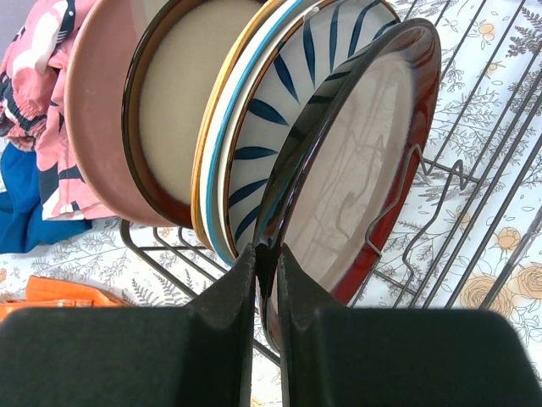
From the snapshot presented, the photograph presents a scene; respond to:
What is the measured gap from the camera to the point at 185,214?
26.8cm

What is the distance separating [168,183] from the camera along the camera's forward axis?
250mm

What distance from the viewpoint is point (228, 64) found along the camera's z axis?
0.160 meters

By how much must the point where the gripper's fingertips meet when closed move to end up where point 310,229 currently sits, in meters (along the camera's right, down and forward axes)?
(0.025, -0.005, 0.057)

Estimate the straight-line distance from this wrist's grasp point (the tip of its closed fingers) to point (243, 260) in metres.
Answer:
0.032

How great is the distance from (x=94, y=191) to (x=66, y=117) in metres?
0.051

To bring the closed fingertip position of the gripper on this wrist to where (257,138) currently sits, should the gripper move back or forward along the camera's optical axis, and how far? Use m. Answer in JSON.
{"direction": "forward", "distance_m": 0.039}

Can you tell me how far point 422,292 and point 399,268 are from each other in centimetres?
2.8

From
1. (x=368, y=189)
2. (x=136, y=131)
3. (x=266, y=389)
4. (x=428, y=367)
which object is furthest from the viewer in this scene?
(x=266, y=389)

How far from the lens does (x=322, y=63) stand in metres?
0.202

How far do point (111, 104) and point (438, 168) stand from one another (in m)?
0.280

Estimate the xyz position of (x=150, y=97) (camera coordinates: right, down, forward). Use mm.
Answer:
(-77, -70, 211)

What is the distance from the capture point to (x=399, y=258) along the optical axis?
30.7 centimetres

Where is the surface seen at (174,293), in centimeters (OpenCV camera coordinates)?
(-10.7, 9.6, 36.9)

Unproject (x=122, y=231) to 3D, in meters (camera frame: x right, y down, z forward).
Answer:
(-0.118, 0.020, 0.263)

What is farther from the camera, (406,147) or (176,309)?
(406,147)

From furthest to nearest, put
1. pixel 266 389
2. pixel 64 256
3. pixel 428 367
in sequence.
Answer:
pixel 64 256 → pixel 266 389 → pixel 428 367

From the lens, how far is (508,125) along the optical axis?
302 millimetres

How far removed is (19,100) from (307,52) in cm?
32.7

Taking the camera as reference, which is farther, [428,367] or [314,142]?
[314,142]

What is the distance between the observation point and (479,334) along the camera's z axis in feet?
0.107

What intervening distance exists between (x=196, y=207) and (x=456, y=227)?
0.217m

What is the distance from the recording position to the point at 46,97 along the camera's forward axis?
1.134 ft

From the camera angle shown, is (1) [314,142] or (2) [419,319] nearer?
(2) [419,319]

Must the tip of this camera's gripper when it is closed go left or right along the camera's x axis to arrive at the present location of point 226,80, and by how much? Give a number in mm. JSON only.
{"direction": "left", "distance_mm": 20}

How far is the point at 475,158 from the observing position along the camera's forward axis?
304 millimetres

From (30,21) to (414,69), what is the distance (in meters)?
0.388
